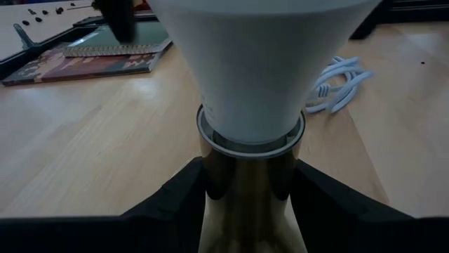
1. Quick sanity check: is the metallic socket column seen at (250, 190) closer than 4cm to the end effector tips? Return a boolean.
True
